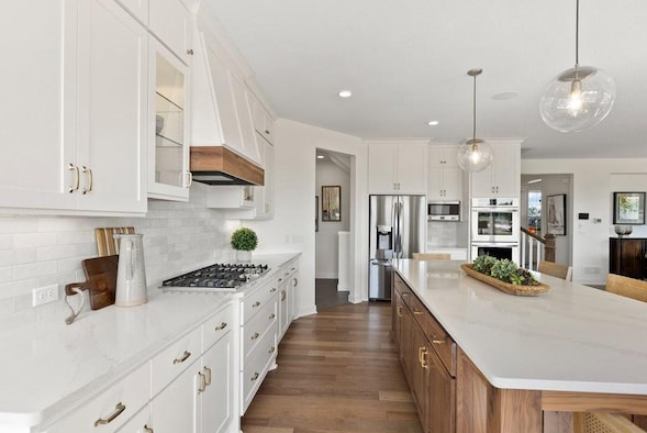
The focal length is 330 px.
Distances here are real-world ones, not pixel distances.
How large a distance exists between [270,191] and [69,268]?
2672mm

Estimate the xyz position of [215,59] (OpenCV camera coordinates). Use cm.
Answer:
(-73, -106, 224)

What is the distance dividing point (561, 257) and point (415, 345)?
701 cm

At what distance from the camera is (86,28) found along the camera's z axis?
1.21 metres

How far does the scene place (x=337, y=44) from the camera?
2482mm

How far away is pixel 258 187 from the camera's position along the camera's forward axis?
11.8 feet

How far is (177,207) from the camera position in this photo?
2488mm

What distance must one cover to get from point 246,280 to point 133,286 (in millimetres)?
731

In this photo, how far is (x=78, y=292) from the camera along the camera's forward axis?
4.77 ft

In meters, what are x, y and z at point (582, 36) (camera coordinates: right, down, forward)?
(1.83, -1.27, 2.31)

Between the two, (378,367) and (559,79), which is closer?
(559,79)

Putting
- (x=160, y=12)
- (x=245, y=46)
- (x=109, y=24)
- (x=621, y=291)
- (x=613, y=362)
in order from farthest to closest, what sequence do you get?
(x=245, y=46) > (x=621, y=291) > (x=160, y=12) > (x=109, y=24) > (x=613, y=362)

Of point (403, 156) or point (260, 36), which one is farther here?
point (403, 156)

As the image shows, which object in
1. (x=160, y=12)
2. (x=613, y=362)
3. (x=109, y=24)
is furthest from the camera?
(x=160, y=12)

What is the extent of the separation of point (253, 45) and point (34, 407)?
2.51m

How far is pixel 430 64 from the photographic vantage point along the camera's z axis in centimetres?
278

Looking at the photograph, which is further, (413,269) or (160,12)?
(413,269)

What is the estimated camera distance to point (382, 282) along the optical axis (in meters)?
5.26

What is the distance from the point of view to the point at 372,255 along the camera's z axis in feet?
17.5

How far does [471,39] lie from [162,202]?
8.22ft

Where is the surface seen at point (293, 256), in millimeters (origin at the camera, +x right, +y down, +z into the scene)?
(-353, 481, 3881)

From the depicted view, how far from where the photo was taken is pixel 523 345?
1158mm

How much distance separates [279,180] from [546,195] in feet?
23.8
